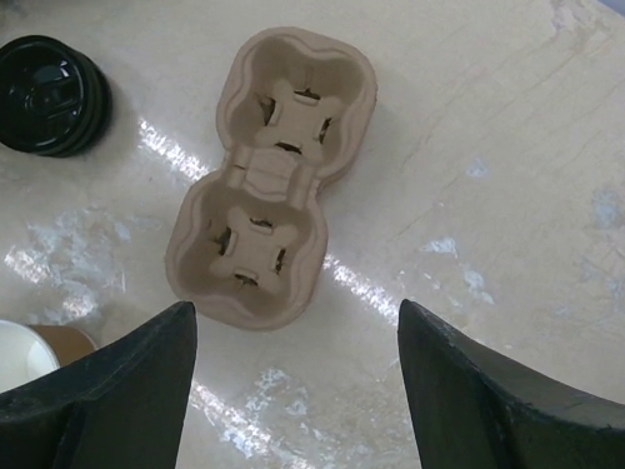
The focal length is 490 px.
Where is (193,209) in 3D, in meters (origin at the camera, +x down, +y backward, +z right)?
(-0.017, -0.347, -0.084)

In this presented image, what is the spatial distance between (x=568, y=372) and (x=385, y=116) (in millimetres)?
257

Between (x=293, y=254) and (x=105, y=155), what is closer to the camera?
(x=293, y=254)

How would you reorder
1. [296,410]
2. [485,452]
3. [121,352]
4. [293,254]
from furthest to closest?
[296,410] → [293,254] → [121,352] → [485,452]

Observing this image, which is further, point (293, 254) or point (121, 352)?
point (293, 254)

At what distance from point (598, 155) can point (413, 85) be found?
16.4 cm

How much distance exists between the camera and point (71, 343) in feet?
1.160

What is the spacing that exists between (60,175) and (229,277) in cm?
17.7

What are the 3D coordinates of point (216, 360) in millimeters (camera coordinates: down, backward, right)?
(104, -400, -79)

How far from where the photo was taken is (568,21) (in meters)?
0.425

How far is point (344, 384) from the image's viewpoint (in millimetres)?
397

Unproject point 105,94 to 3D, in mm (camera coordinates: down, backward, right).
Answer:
(-113, -395, -167)

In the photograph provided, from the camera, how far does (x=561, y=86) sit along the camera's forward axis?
0.420m

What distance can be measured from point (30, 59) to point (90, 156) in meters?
0.085

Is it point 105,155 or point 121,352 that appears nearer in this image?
point 121,352

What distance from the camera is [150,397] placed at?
0.336 ft

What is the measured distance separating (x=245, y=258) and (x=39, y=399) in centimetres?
30.7

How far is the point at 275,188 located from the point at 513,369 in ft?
0.874

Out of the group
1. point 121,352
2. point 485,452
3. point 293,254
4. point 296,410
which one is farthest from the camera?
point 296,410

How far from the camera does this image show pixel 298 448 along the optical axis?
0.392 metres

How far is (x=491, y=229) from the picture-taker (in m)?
0.409

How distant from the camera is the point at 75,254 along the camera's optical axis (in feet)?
1.341

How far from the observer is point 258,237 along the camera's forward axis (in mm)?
382
